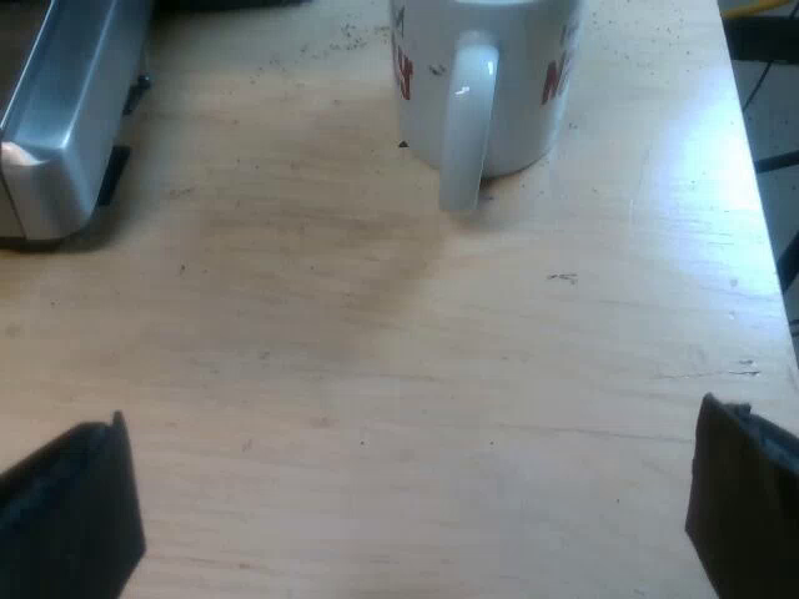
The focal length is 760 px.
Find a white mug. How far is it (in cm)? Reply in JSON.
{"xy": [481, 81], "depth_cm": 27.8}
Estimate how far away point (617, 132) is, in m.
0.374
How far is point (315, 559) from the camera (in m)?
0.271
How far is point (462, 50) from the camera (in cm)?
28.7
